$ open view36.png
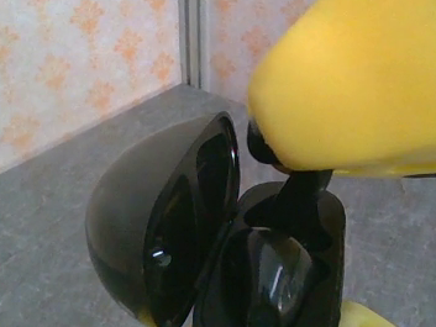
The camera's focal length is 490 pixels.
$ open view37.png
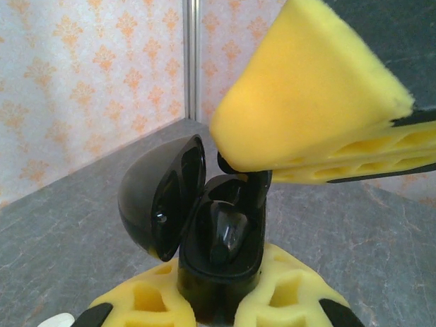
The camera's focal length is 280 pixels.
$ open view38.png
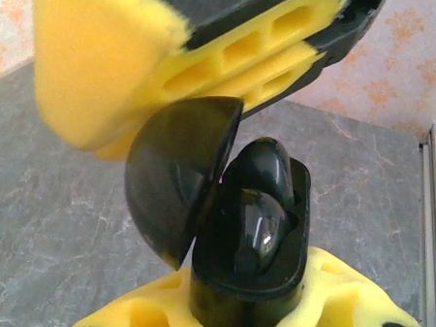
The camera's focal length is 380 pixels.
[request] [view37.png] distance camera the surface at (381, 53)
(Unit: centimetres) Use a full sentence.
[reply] The z-distance from the camera to the surface at (381, 53) is 4.9 cm.
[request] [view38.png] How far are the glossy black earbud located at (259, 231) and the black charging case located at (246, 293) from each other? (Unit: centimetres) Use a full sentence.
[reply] The glossy black earbud located at (259, 231) and the black charging case located at (246, 293) are 1.0 cm apart.
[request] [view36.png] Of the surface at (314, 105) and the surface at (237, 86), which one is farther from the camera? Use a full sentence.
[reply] Checking the surface at (237, 86) against the surface at (314, 105), the farther from the camera turns out to be the surface at (237, 86).
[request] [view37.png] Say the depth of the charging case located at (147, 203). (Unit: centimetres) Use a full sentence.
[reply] From where the picture was taken, the charging case located at (147, 203) is about 5.9 cm away.
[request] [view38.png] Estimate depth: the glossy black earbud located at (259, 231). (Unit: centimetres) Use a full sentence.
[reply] The estimated depth of the glossy black earbud located at (259, 231) from the camera is 6.2 cm.
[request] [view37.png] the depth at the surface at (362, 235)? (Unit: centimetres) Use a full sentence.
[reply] The camera depth at the surface at (362, 235) is 50.7 cm.
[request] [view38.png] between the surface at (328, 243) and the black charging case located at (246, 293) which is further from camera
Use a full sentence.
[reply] Of the surface at (328, 243) and the black charging case located at (246, 293), the more distant from the viewpoint is the surface at (328, 243).
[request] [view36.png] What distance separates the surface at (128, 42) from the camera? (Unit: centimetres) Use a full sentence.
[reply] In camera coordinates, the surface at (128, 42) has a depth of 78.0 cm.
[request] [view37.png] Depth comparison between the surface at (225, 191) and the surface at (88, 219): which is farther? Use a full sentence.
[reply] Measured from the camera, the farther of the surface at (225, 191) and the surface at (88, 219) is the surface at (88, 219).
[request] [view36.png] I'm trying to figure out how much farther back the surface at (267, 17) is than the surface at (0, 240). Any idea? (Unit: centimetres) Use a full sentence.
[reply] Compared with the surface at (0, 240), the surface at (267, 17) is farther from the lens by 22.9 cm.
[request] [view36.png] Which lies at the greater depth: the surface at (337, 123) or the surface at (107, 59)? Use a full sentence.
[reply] Between the surface at (337, 123) and the surface at (107, 59), the object deeper in the scene is the surface at (107, 59).
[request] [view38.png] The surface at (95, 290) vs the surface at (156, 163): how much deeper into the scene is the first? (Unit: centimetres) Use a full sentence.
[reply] The depth offset of the surface at (95, 290) relative to the surface at (156, 163) is 32.9 cm.
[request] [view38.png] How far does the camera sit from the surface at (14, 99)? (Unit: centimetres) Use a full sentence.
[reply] In camera coordinates, the surface at (14, 99) has a depth of 62.4 cm.
